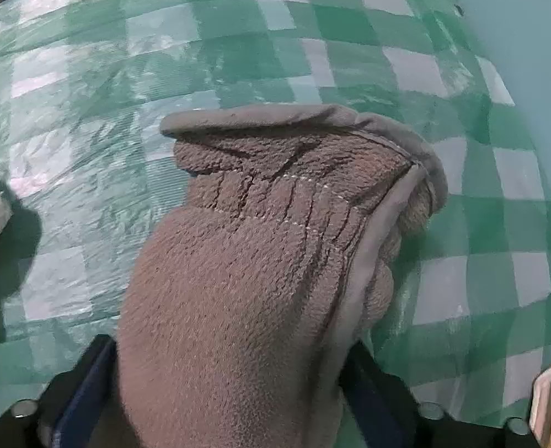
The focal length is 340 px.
How far into the scene is the grey fleece mitten at (241, 315), counting from the camera? I need it in inches. Leave out the unit.
3.4
What's the depth to point (115, 416)? I need it in inches. Leave out the unit.
3.3
Of point (234, 269) and point (229, 21), which has the smaller depth?
point (234, 269)
What's the depth of point (33, 58) in this frame? I need it in inches. Leave out the unit.
5.4
If I'm looking through this camera, how far away is point (188, 404)? I need it in inches. Leave out the unit.
3.2
Estimate how far from the lens point (115, 27) is. I need it in inches. Leave out the unit.
5.8
What is the depth value of point (479, 399)? I need it in inches. Leave out the unit.
5.5
